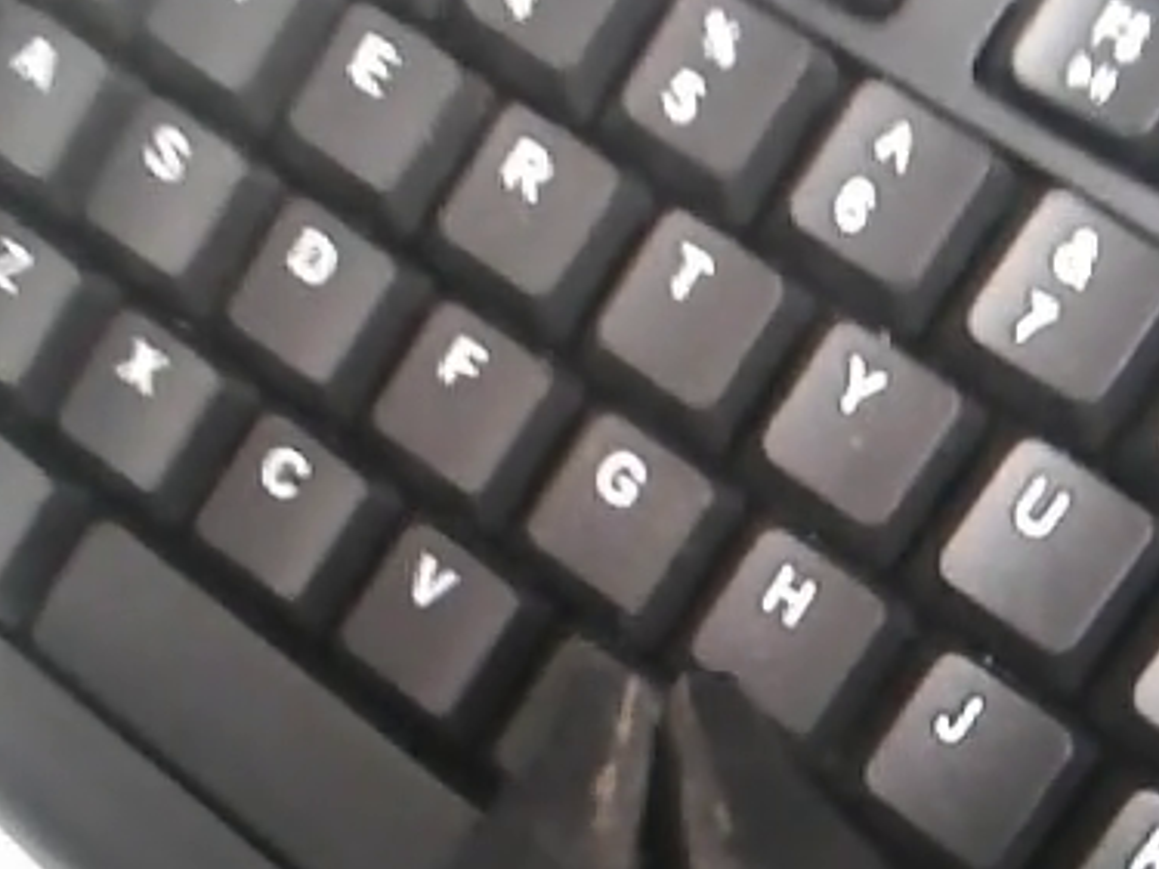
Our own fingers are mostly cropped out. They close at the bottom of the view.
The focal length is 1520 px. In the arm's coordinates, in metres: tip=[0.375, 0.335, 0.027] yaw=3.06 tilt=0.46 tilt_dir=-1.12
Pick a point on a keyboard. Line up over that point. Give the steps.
Keyboard: at (307, 248)
Where the gripper would land: (704, 812)
Error right in the picture ≈ -0.040 m
Error up in the picture ≈ 0.053 m
Picture right, in the arm's axes = (cos(yaw), sin(yaw)) = (cos(3.06), sin(3.06)) = (-0.997, 0.082)
Picture up, in the arm's axes = (-sin(yaw), cos(yaw)) = (-0.082, -0.997)
Move = error right × picture right + error up × picture up = -0.040 × (-0.997, 0.082) + 0.053 × (-0.082, -0.997) = (0.036, -0.056) m
Target = tip + move = (0.375, 0.335) + (0.036, -0.056) = (0.411, 0.279) m
Distance to move = √(0.036² + (-0.056)²) = 0.067 m
Lined up to begin with (within 0.02 m)? 0.067 ≥ 0.02, so no
